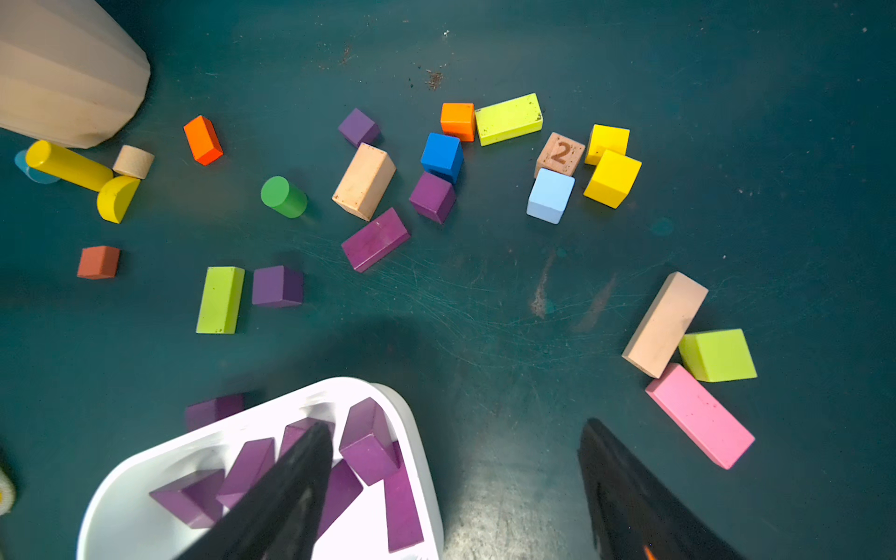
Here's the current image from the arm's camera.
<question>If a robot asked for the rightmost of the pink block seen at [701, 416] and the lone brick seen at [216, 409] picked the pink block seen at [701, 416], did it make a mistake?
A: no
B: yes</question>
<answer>A: no</answer>
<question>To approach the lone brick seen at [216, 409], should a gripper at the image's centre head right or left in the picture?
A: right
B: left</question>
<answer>B: left</answer>
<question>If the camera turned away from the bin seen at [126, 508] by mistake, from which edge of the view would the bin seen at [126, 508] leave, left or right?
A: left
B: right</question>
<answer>A: left</answer>
